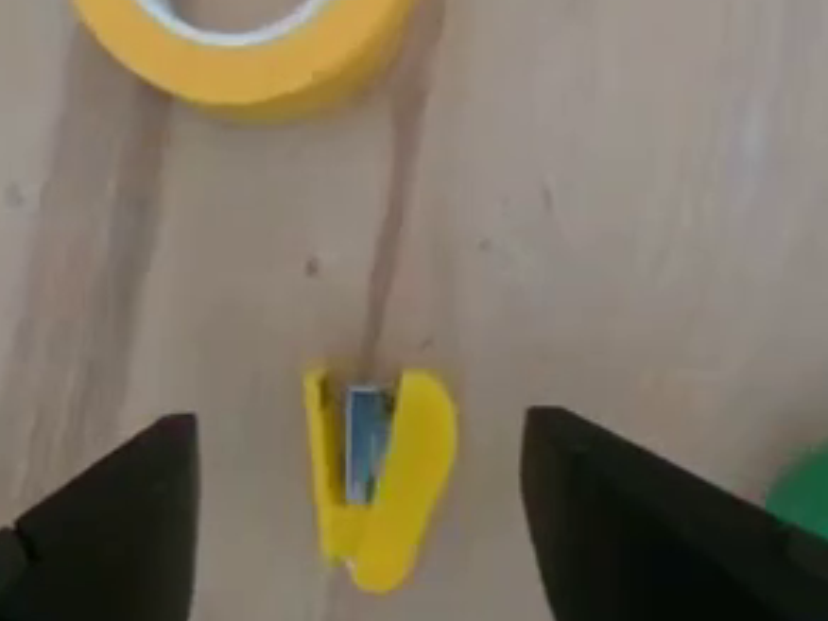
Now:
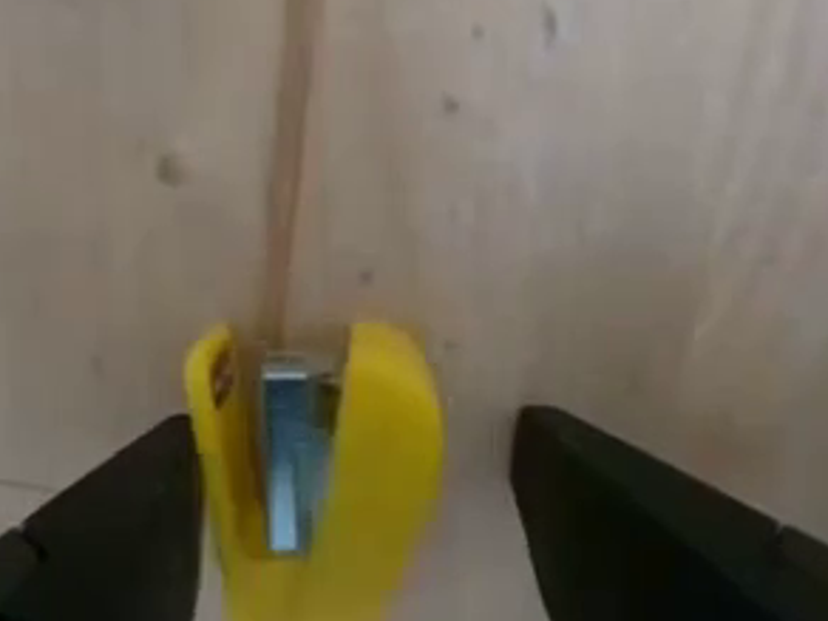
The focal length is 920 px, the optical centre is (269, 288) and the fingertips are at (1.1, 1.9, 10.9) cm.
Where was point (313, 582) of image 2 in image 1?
[372, 523]
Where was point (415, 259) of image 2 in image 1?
[457, 336]
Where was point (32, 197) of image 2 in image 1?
[226, 276]
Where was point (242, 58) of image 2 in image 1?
[362, 206]
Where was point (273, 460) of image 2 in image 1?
[353, 443]
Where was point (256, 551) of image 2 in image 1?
[338, 499]
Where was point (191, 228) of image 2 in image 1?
[322, 303]
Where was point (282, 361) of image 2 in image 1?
[367, 384]
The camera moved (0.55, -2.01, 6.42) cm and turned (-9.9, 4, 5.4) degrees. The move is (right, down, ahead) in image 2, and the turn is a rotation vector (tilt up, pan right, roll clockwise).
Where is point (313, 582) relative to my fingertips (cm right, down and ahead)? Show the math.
In image 1: (372, 523)
Lens distortion: small
Without the rotation = (372, 523) rotated by (9.9, -4, -5.4) degrees = (319, 351)
Parallax in y = 351 − 582 = -231 px
Pixels from centre = 351 − 288 = 63 px
Depth = (focal length × move down − pixels from centre × move ahead) / parallax = (920 × (-2.01) − 63 × 6.42) / (-231) = (-1849.2 − 404.46) / (-231) = -2253.66 / (-231) = 9.8 cm
Right of the camera = (x − centre x) × depth / focal length = (313 − 269) × 9.8 / 920 = 0.5 cm
Down from the camera = (y − centre y) × depth / focal length = (582 − 288) × 9.8 / 920 = 3.1 cm
Offset = (right, down, depth) − fingertips = (0.5, 3.1, 9.8) − (1.1, 1.9, 10.9) = (-0.6, 1.2, -1.1) cm
Between the fingers? yes
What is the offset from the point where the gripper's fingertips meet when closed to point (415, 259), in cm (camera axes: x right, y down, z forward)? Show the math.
In image 1: (457, 336)
Lens distortion: small
Without the rotation = (457, 336) rotated by (9.9, -4, -5.4) degrees = (388, 162)
Parallax in y = 162 − 259 = -97 px
Pixels from centre = 162 − 288 = -126 px
Depth = (focal length × move down − pixels from centre × move ahead) / parallax = (920 × (-2.01) − (-126) × 6.42) / (-97) = (-1849.2 − (-808.92)) / (-97) = -1040.28 / (-97) = 10.7 cm
Right of the camera = (x − centre x) × depth / focal length = (415 − 269) × 10.7 / 920 = 1.7 cm
Down from the camera = (y − centre y) × depth / focal length = (259 − 288) × 10.7 / 920 = -0.3 cm
Offset = (right, down, depth) − fingertips = (1.7, -0.3, 10.7) − (1.1, 1.9, 10.9) = (0.6, -2.2, -0.2) cm
Between the fingers? no
